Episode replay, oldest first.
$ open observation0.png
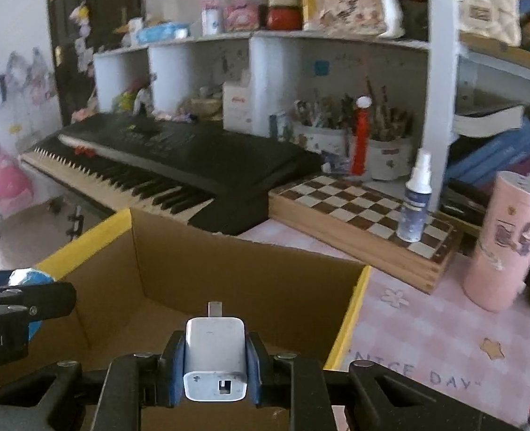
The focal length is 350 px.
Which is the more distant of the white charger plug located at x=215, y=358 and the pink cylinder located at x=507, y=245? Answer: The pink cylinder
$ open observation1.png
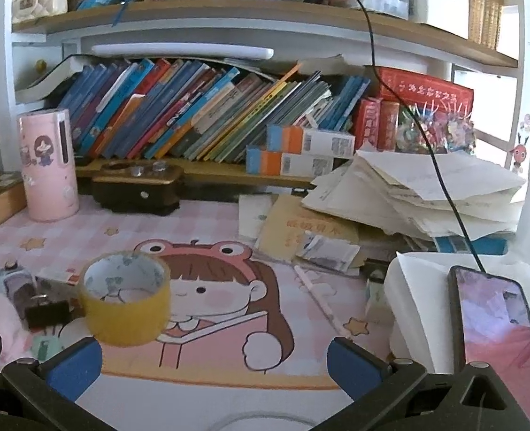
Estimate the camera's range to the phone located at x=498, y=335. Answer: Approx. 20 centimetres
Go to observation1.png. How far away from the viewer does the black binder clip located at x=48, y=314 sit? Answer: Approx. 26 centimetres
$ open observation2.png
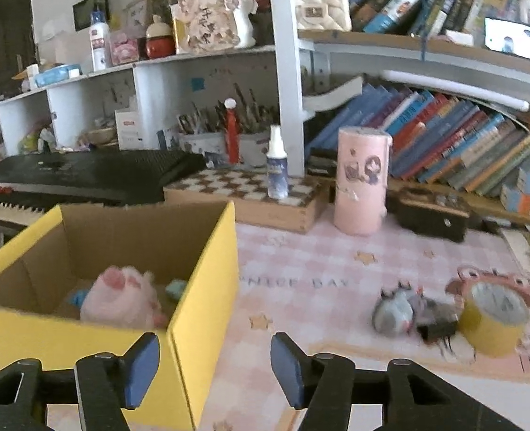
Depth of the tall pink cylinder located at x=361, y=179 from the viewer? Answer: Approx. 52 centimetres
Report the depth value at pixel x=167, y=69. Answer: Approx. 91 centimetres
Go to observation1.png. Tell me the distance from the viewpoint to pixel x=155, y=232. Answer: Approx. 45 centimetres
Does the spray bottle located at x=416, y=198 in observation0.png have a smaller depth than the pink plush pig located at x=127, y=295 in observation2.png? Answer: No
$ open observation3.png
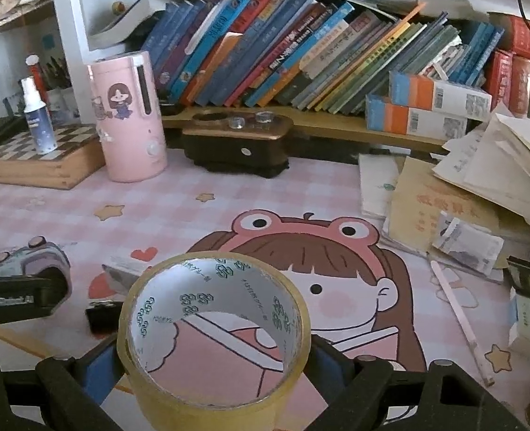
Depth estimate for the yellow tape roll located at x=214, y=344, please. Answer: Approx. 22 centimetres
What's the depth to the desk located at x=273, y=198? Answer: Approx. 38 centimetres
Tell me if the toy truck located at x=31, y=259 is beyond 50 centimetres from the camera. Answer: No
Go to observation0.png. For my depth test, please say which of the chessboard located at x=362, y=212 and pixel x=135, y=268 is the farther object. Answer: The chessboard located at x=362, y=212
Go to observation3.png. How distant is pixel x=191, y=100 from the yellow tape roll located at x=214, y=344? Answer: Approx. 45 centimetres
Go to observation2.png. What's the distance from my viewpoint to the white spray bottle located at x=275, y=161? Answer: Approx. 55 centimetres
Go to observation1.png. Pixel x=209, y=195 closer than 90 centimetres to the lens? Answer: Yes
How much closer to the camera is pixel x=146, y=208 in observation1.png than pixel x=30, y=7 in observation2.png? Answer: 61 centimetres
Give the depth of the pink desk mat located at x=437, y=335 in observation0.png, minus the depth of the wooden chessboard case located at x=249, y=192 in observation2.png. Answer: -26 centimetres
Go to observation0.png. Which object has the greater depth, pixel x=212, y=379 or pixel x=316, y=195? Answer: Pixel x=316, y=195
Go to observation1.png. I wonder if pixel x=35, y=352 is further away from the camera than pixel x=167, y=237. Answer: No
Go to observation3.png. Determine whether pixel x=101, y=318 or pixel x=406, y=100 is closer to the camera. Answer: Pixel x=101, y=318
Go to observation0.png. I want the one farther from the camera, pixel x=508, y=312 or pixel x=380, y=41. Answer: Pixel x=380, y=41
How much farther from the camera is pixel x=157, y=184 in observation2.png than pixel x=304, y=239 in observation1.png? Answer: 23 centimetres
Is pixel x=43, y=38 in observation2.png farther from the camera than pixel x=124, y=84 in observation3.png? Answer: Yes
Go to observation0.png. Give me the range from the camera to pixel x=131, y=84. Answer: Approx. 126 centimetres
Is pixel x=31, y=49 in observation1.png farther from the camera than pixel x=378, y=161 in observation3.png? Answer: Yes
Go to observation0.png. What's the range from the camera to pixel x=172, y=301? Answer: Approx. 37 centimetres
